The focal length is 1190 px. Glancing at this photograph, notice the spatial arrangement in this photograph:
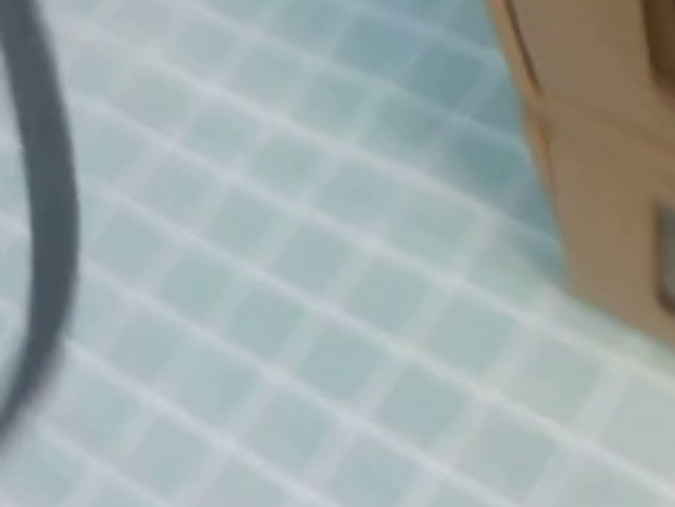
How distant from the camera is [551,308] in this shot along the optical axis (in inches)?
20.97

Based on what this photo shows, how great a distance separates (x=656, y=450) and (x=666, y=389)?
28mm

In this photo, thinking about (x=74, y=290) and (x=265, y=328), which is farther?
(x=74, y=290)

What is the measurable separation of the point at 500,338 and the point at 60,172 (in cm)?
28.0

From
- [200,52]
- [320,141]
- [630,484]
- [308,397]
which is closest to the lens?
[630,484]

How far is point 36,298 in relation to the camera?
641 millimetres

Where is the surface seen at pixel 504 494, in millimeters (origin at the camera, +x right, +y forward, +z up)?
(71, 499, -103)

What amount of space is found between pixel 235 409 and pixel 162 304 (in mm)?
76

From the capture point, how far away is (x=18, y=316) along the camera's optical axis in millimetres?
639

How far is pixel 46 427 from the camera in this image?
1.964ft

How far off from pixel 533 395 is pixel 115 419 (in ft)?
0.679

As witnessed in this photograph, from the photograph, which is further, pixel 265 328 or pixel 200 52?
pixel 200 52

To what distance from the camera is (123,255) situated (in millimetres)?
635

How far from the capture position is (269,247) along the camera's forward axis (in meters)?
0.605

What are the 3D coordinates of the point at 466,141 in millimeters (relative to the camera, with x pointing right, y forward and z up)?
(64, 594, 56)

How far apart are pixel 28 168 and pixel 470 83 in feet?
0.836

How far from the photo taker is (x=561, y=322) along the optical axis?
528mm

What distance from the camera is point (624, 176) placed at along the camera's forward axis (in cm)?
40.1

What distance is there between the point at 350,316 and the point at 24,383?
0.174m

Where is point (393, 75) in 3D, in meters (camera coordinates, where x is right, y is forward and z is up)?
(0.030, 0.631, 0.093)

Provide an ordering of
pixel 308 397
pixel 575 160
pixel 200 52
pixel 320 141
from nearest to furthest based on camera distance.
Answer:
1. pixel 575 160
2. pixel 308 397
3. pixel 320 141
4. pixel 200 52

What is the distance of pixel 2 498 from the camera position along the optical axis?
587 millimetres
